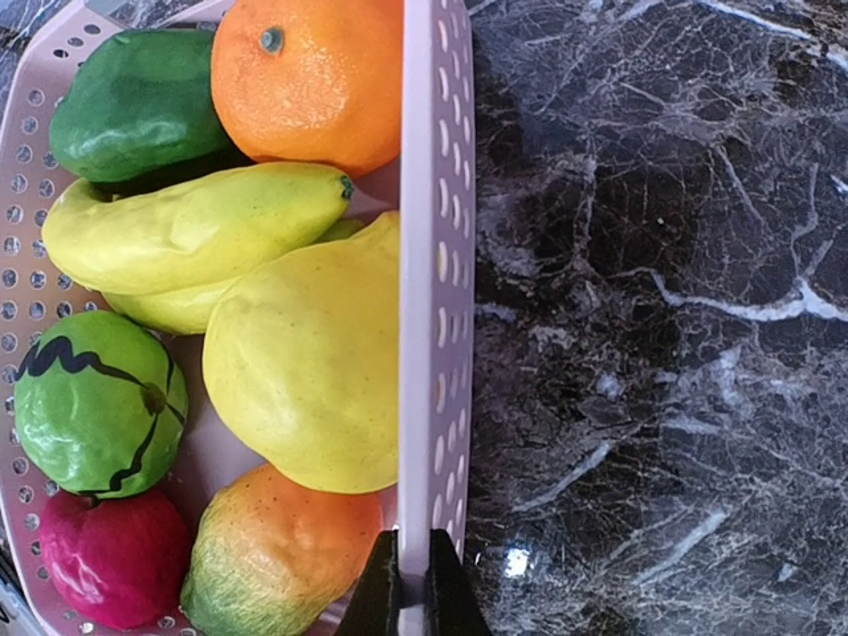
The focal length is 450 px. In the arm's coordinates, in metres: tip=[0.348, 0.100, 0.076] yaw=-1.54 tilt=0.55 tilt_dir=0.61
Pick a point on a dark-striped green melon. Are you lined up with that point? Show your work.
Dark-striped green melon: pixel (101, 396)
Spot straight below the gripper: (463, 479)
Gap right in the picture ≈ -0.118 m
Gap up in the picture ≈ 0.026 m
Picture right, in the arm's axes = (cos(yaw), sin(yaw)) = (cos(-1.54), sin(-1.54)) = (0.031, -1.000)
Picture up, in the arm's axes = (-sin(yaw), cos(yaw)) = (1.000, 0.031)
Move = gap right × picture right + gap up × picture up = -0.118 × (0.031, -1.000) + 0.026 × (1.000, 0.031) = (0.022, 0.119) m
New position = tip + move = (0.348, 0.100) + (0.022, 0.119) = (0.370, 0.219) m
Length of the move = √(0.022² + 0.119²) = 0.121 m
Lined up (within 0.02 m)? 0.121 ≥ 0.02, so no
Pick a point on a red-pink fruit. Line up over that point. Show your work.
Red-pink fruit: pixel (115, 555)
Spot straight below the gripper: (463, 479)
Gap right in the picture ≈ -0.123 m
Gap up in the picture ≈ -0.039 m
Picture right, in the arm's axes = (cos(yaw), sin(yaw)) = (cos(-1.54), sin(-1.54)) = (0.031, -1.000)
Picture up, in the arm's axes = (-sin(yaw), cos(yaw)) = (1.000, 0.031)
Move = gap right × picture right + gap up × picture up = -0.123 × (0.031, -1.000) + (-0.039) × (1.000, 0.031) = (-0.043, 0.122) m
New position = tip + move = (0.348, 0.100) + (-0.043, 0.122) = (0.305, 0.222) m
Length of the move = √((-0.043)² + 0.122²) = 0.129 m
Lined up to begin with (within 0.02 m)? 0.129 ≥ 0.02, so no
